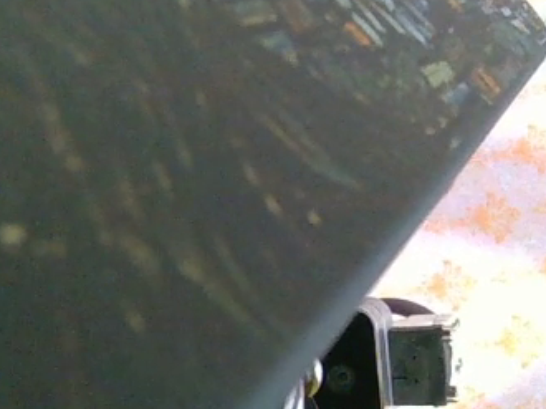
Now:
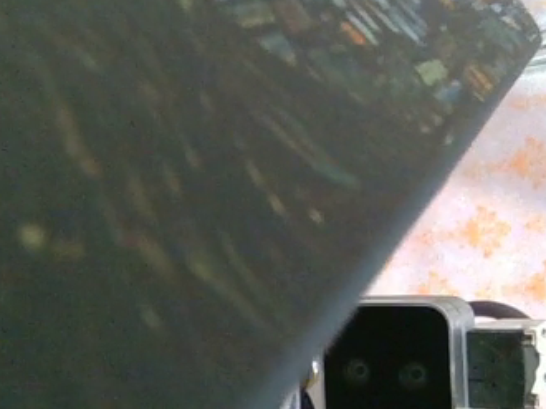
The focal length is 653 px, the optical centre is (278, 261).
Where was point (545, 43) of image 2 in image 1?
hidden
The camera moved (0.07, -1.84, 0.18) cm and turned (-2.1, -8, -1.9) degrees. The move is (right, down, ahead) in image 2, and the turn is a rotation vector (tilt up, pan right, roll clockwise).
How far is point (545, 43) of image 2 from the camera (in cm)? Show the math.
In image 1: hidden, so can't triangulate
Estimated depth: about 72.1 cm
